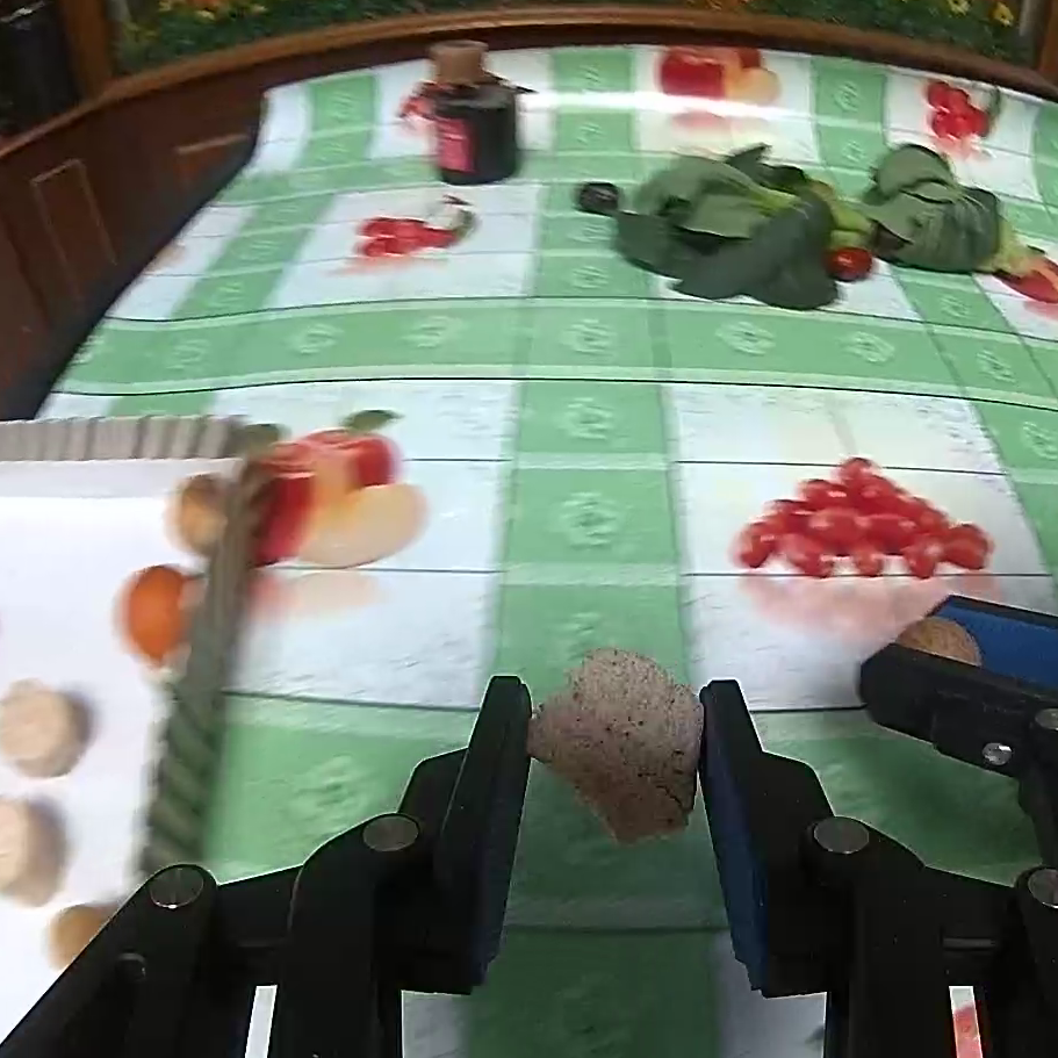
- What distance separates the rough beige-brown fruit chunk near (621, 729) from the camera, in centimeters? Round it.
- 11 centimeters
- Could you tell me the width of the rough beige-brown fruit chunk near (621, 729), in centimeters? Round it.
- 3 centimeters
